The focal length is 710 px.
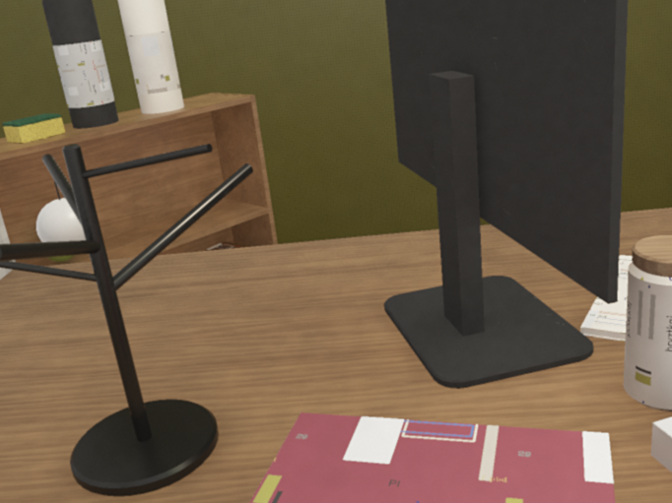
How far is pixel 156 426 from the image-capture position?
65.2 cm

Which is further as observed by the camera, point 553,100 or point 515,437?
point 553,100

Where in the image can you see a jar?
[669,321]

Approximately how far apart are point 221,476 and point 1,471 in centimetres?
20.9

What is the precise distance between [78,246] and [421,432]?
286 mm

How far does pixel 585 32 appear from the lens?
18.63 inches

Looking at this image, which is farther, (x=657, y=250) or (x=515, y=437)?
(x=657, y=250)

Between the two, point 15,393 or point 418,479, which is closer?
point 418,479

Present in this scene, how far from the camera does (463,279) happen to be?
0.731 m

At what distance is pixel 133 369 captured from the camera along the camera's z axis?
61.0 cm

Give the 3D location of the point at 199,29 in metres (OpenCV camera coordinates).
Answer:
(-0.503, -0.821, 2.628)

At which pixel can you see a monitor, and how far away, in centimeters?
[508, 150], 62.2 centimeters

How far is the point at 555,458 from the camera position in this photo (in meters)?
0.418

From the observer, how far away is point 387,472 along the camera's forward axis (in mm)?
423

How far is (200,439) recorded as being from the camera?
62.4 cm

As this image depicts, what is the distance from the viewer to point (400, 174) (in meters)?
2.802

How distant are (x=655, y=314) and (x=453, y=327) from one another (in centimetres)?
24.2

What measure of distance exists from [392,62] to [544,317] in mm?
379

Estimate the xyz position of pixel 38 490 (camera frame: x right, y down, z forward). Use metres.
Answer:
(-0.254, 0.204, 0.605)
